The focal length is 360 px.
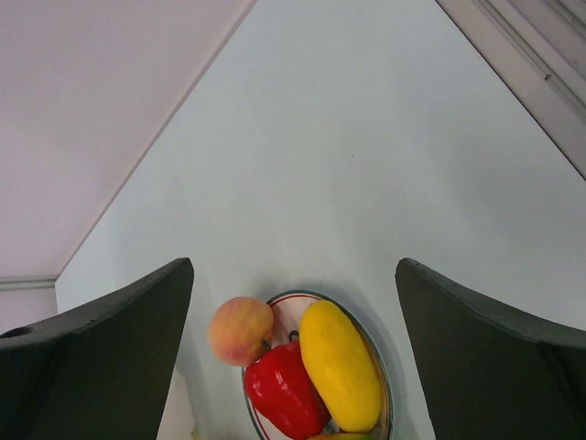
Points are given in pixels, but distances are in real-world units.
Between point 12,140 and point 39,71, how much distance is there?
0.15 meters

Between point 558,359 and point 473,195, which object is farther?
point 473,195

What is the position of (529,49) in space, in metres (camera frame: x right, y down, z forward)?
(0.194, -0.144, 0.295)

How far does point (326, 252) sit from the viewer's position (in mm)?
396

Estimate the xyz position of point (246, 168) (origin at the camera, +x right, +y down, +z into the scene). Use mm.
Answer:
(-70, -75, 495)

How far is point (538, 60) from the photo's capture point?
0.29m

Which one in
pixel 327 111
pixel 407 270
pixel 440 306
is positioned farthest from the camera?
pixel 327 111

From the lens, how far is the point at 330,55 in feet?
1.36

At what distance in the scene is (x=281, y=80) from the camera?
0.46 metres

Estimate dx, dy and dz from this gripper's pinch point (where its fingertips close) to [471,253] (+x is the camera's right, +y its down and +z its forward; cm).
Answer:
(14.7, 0.9, 15.0)

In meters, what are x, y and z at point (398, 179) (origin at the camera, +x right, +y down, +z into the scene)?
(0.098, -0.042, 0.347)

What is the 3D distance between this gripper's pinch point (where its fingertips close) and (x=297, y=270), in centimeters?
27.6

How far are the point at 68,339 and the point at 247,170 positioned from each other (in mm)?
436

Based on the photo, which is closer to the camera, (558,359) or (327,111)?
(558,359)

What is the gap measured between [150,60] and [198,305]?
0.39 meters

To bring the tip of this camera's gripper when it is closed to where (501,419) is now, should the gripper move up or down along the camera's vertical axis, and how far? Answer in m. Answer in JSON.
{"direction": "down", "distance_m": 0.025}

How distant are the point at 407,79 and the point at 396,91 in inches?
0.58

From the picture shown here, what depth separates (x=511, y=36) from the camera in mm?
304

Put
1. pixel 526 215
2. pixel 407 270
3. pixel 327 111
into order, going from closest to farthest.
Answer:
pixel 407 270
pixel 526 215
pixel 327 111

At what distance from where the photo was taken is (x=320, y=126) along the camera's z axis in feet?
1.36

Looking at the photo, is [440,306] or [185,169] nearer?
[440,306]

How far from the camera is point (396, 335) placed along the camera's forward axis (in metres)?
0.34

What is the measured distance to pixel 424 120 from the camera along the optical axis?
33.4 centimetres

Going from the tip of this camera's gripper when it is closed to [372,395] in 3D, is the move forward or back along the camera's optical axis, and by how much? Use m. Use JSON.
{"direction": "forward", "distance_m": 0.158}

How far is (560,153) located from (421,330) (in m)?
0.23

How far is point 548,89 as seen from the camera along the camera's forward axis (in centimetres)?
28.4

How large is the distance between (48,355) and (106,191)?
2.664 ft
